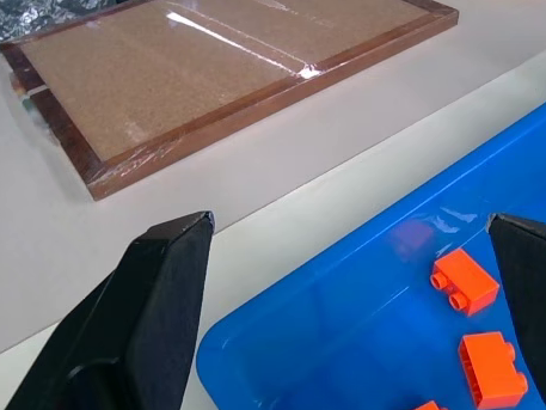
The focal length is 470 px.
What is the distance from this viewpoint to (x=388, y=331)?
23.8 cm

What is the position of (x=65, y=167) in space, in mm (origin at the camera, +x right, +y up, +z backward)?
(-155, 28, -368)

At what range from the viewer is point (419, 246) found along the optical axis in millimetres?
241

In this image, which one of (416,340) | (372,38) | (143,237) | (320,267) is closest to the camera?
(143,237)

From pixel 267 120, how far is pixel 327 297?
8.21 inches

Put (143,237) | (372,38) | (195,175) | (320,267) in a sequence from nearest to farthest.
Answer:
1. (143,237)
2. (320,267)
3. (195,175)
4. (372,38)

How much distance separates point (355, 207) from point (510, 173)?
0.315 feet

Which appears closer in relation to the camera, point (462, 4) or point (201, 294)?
point (201, 294)

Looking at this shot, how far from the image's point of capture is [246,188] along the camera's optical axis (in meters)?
0.33

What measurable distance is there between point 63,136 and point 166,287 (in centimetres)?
34.2

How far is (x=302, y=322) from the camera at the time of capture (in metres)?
0.21

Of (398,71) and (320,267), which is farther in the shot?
(398,71)

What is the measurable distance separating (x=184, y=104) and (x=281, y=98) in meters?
0.08

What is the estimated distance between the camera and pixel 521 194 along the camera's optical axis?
281 millimetres

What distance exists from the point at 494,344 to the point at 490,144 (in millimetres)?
104

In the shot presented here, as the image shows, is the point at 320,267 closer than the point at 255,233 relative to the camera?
Yes

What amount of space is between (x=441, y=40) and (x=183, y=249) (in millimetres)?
444

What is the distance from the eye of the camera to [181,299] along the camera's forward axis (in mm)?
83

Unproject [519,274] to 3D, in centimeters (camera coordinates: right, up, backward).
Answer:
(4.7, -1.3, -8.7)

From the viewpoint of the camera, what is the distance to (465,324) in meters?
0.23

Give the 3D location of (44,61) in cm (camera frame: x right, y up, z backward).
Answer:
(-21.8, 13.8, -47.1)

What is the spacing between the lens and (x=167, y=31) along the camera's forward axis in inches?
19.41

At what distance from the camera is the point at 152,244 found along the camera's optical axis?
0.08 metres
